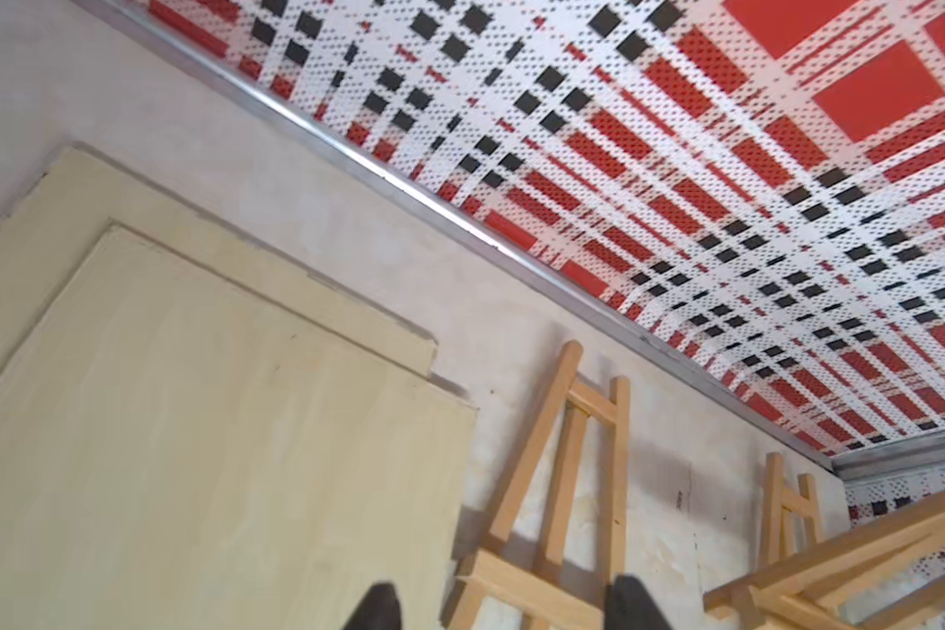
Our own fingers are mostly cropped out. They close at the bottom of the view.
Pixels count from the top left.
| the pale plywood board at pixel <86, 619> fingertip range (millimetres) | 322 |
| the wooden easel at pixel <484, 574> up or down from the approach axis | down |
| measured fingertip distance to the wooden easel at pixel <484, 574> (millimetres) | 349 |
